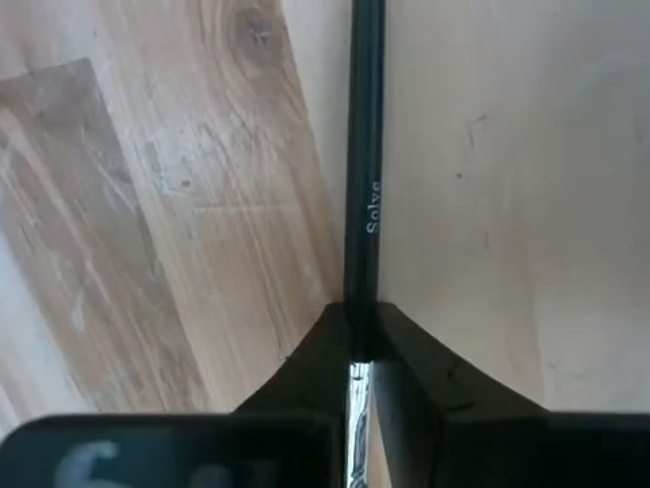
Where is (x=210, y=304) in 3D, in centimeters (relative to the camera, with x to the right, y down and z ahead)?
(-2.7, 1.4, 10.3)

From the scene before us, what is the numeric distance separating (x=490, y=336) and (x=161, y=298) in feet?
0.255

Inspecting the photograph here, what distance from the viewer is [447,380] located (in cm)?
6.7

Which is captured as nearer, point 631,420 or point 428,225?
point 631,420

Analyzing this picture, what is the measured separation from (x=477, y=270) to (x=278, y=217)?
0.046 meters

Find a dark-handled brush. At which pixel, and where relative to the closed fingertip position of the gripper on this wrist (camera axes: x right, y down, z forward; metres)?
(360, 190), offset (-0.002, -0.032, -0.016)

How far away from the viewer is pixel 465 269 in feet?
0.322

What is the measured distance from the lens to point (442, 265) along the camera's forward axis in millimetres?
98

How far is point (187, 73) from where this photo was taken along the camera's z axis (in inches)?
3.54

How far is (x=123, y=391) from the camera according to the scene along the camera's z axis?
11.0 centimetres

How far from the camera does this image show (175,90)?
9.1cm

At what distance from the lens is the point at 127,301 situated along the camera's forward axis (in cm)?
10.3

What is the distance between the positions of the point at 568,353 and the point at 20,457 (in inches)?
4.18

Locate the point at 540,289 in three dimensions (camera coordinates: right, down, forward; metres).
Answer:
(0.049, 0.010, 0.099)

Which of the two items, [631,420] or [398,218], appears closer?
[631,420]

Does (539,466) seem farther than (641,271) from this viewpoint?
No

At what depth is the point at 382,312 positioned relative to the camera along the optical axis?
0.098 metres

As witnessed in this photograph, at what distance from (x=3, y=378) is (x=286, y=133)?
95 mm
